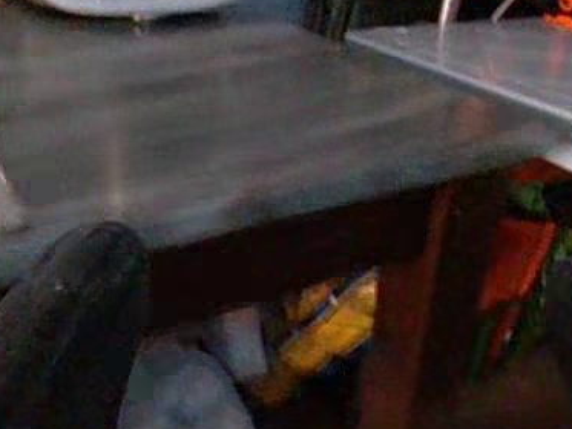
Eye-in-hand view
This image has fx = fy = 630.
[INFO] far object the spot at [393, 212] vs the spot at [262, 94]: spot at [262, 94]
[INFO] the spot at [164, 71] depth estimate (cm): 51.0
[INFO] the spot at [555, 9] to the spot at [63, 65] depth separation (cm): 23.5
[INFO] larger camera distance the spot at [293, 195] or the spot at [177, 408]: spot at [177, 408]
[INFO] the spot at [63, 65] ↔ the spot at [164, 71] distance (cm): 8.6
